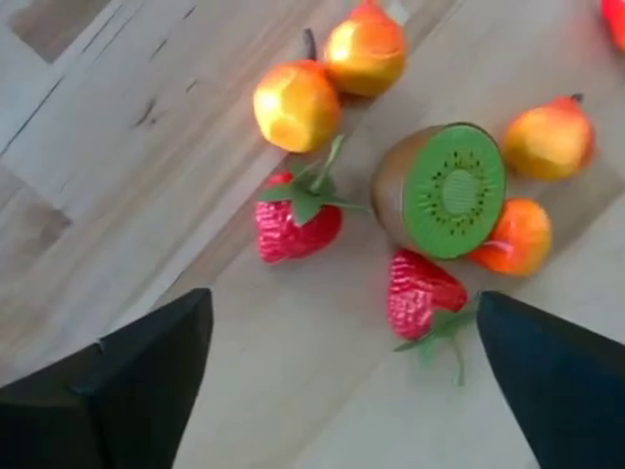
Prompt: How much distance separates the camera from the halved green kiwi at 443,192?
Response: 14.4 centimeters

Prompt: How far from the camera would you say the point at 100,147 is?
Response: 15.8 centimeters

Prompt: In this picture, how far from the camera is the point at 495,443?
Response: 19.2 centimeters

Prompt: Looking at this photo, what's the depth of the point at 395,336?
Response: 18.1 centimeters

Prompt: Estimate the camera's range to the point at 573,223.
Response: 19.1 centimeters

Prompt: Could you check if the point at 530,145 is closer to the camera than 30 centimeters?
Response: yes

